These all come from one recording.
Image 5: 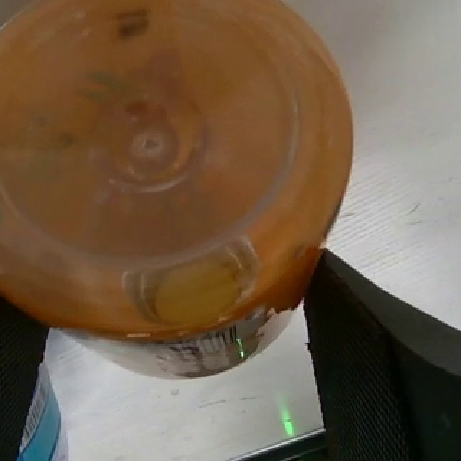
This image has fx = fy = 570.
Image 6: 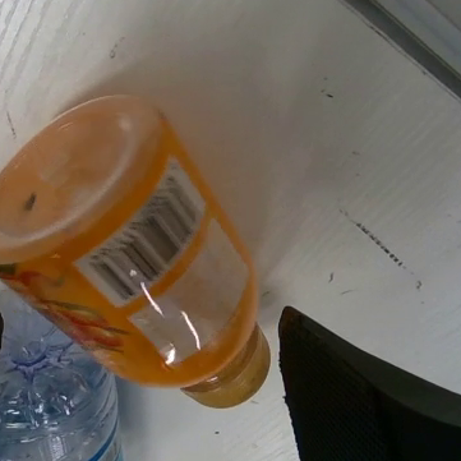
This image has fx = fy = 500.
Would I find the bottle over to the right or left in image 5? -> left
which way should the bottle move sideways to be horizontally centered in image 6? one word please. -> right
